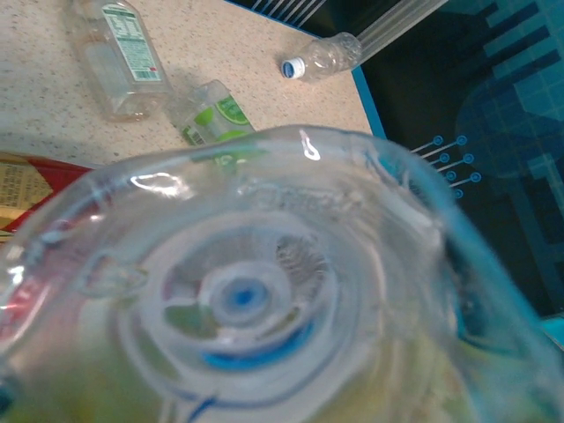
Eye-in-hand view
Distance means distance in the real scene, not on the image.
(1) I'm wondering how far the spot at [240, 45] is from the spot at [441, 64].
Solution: Roughly 389 millimeters in a straight line.
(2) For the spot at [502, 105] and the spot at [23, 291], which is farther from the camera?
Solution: the spot at [502, 105]
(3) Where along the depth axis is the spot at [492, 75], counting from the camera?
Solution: Around 584 millimeters.
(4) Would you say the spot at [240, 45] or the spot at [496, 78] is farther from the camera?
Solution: The spot at [496, 78] is deeper.
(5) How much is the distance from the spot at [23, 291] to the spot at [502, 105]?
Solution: The distance is about 685 millimeters.
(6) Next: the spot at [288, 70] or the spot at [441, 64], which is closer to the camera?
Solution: the spot at [288, 70]
